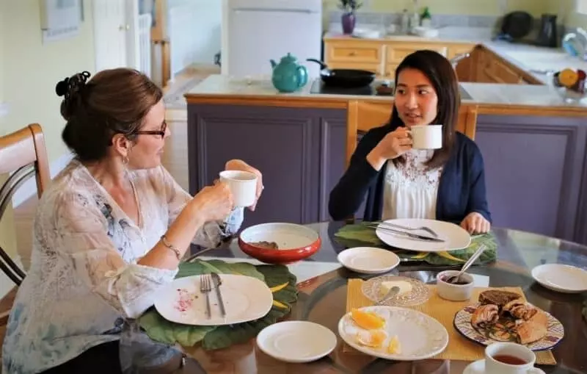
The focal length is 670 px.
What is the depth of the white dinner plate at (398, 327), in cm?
124.8
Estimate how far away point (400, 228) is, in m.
1.793
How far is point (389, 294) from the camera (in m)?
1.405
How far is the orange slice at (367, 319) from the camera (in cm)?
126.8
